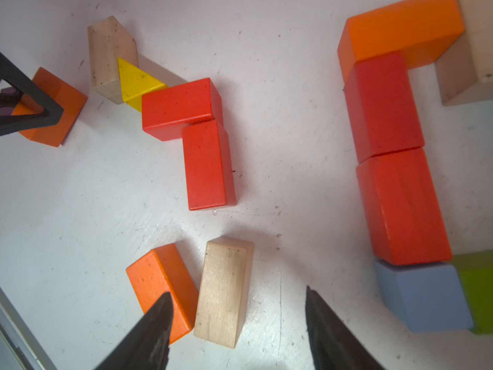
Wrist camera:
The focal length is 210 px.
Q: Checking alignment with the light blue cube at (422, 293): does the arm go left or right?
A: right
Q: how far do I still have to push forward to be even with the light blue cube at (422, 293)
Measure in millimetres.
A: roughly 14 mm
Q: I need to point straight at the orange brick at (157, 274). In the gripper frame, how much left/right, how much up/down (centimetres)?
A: 6 cm to the left, then 3 cm down
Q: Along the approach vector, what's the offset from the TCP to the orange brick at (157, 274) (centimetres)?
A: roughly 5 cm
